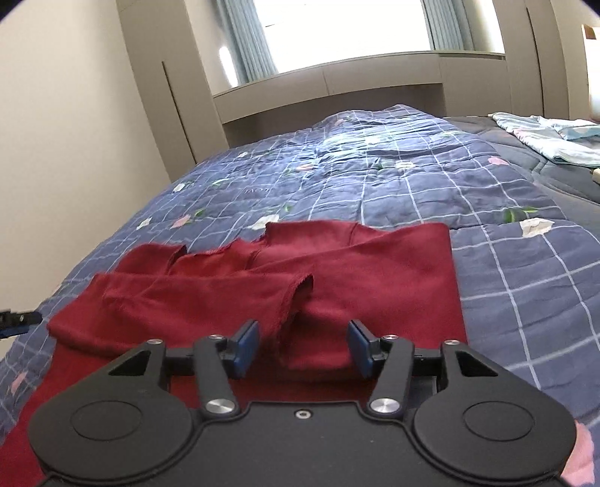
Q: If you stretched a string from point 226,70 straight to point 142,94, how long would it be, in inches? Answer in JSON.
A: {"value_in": 24.7}
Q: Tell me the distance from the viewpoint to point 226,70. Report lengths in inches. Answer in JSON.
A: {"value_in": 64.3}
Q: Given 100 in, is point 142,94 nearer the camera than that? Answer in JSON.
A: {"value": true}
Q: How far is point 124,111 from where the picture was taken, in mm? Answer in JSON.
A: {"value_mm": 1361}
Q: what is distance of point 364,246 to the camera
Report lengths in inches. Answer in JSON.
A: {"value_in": 9.7}
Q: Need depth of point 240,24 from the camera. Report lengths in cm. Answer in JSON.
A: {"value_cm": 148.1}
